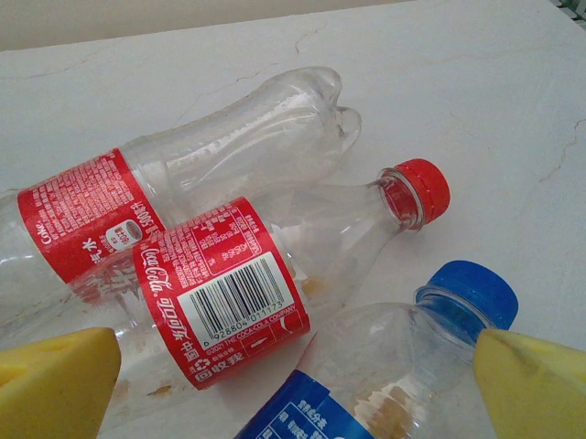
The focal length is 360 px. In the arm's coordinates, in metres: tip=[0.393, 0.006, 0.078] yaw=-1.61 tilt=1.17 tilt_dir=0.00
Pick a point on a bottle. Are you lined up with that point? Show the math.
Bottle: at (286, 133)
Where the gripper would land if it went straight down: (310, 406)
Error right in the image ≈ -0.008 m
Error up in the image ≈ 0.124 m
Image right, in the arm's axes = (cos(yaw), sin(yaw)) = (cos(-1.61), sin(-1.61)) = (-0.039, -0.999)
Image up, in the arm's axes = (-sin(yaw), cos(yaw)) = (0.999, -0.039)
Move = error right · image right + error up · image up = -0.008 · (-0.039, -0.999) + 0.124 · (0.999, -0.039) = (0.124, 0.003) m
Goal = tip + move = (0.393, 0.006) + (0.124, 0.003) = (0.517, 0.009) m
Distance to move = √(0.124² + 0.003²) = 0.124 m
Lined up (within 0.02 m)? 0.124 ≥ 0.02, so no
